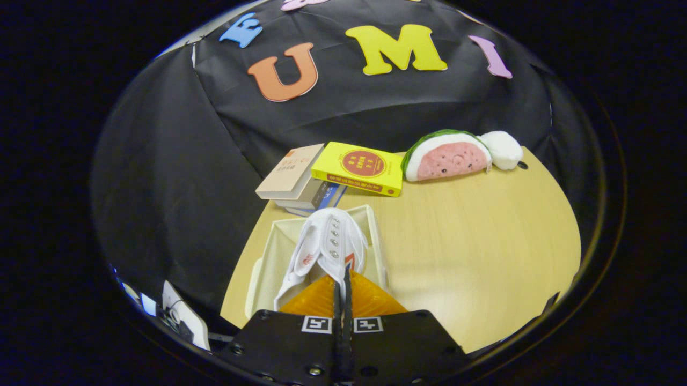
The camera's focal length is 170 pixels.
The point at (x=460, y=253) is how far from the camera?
about 291 millimetres

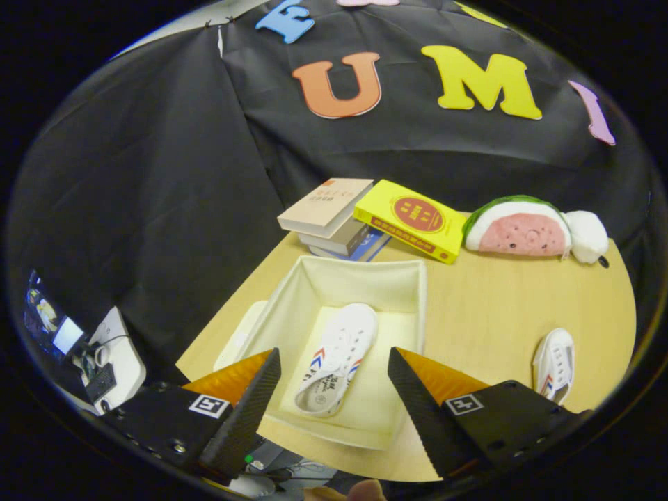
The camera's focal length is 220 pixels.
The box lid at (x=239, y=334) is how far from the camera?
about 417 millimetres

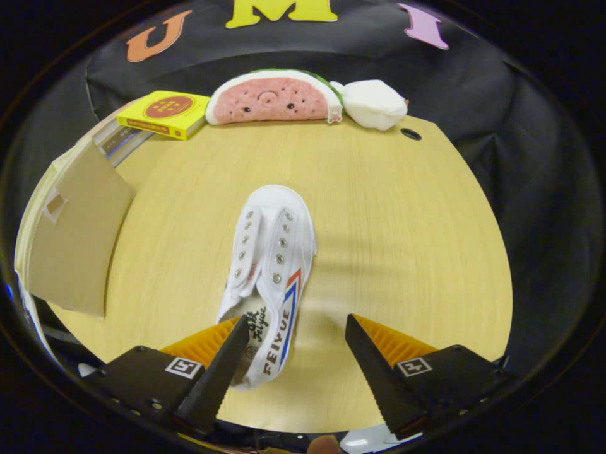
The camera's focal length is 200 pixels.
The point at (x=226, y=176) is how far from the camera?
about 291 millimetres

